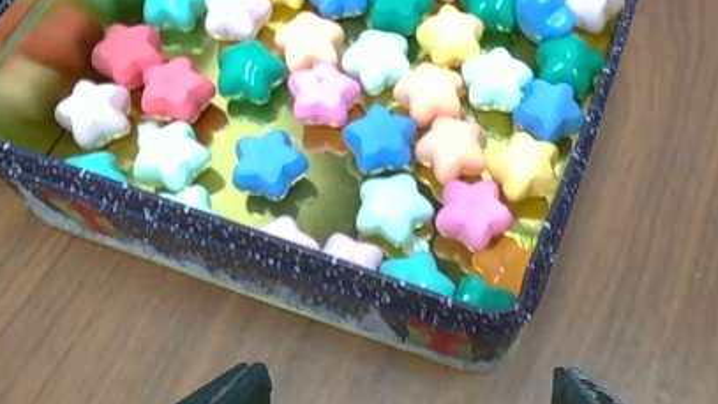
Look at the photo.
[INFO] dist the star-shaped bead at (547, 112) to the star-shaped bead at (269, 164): 9.2 cm.
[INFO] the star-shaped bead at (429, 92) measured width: 2.2 cm.
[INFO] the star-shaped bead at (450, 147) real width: 2.1 cm.
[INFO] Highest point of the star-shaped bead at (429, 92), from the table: 1.7 cm.
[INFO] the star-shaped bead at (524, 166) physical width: 2.1 cm.
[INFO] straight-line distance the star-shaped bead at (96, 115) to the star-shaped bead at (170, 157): 3.0 cm.
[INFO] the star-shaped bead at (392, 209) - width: 2.2 cm.
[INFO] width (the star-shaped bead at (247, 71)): 2.2 cm.
